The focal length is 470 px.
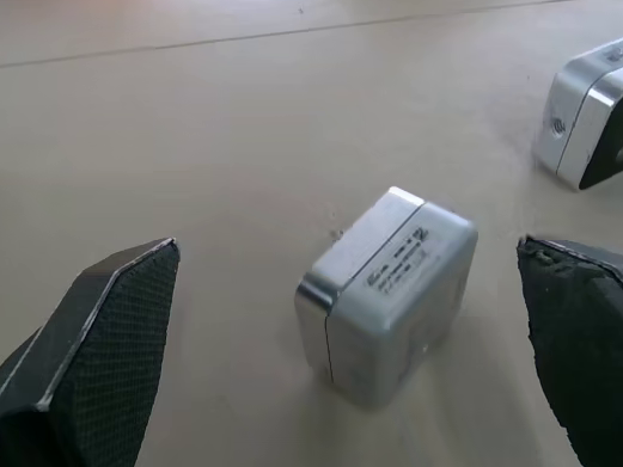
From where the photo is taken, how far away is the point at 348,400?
0.391ft

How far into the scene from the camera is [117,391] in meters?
0.069

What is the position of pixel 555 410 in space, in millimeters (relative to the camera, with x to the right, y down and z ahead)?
(43, 31, 84)

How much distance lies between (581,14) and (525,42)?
0.043m

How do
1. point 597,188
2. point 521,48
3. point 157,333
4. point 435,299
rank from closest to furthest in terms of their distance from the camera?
point 157,333 < point 435,299 < point 597,188 < point 521,48

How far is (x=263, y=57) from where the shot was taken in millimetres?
244

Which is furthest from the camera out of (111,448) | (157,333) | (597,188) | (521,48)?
(521,48)

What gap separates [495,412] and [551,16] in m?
0.221

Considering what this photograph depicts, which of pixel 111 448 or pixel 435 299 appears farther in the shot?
pixel 435 299

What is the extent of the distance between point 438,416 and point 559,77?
11.2 cm

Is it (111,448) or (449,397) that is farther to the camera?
(449,397)

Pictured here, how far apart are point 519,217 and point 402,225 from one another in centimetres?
6.2

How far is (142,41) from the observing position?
26.6 cm

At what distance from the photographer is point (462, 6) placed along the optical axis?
262 mm

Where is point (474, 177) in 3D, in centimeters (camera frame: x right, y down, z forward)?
(5.7, -2.0, 16.8)

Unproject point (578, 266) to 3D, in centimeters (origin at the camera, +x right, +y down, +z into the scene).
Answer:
(4.4, 0.5, 7.9)

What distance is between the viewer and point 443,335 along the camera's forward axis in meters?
0.128

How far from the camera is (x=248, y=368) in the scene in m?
0.123

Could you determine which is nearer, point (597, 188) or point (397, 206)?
point (397, 206)

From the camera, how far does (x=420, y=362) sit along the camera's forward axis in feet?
0.405

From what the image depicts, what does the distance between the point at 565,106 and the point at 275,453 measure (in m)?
0.134

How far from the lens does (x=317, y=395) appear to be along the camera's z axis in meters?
0.120
